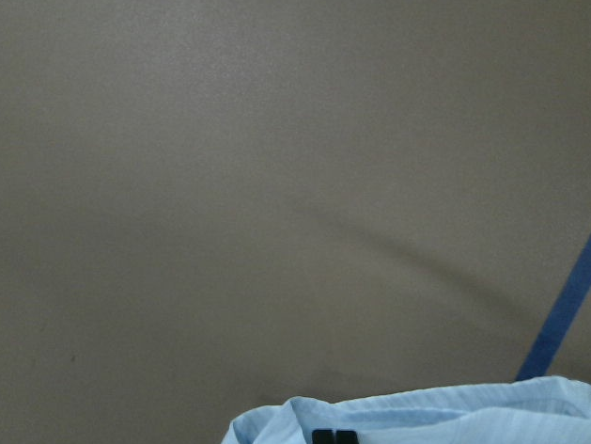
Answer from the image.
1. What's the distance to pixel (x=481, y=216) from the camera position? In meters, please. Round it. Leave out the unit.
0.19
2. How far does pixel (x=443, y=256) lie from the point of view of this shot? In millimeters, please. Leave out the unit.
190
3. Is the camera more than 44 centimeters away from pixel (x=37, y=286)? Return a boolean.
False
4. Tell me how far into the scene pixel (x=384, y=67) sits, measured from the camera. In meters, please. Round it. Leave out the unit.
0.19
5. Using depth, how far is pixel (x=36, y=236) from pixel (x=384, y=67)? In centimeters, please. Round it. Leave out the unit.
18
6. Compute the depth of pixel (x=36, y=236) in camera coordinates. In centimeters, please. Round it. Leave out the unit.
21
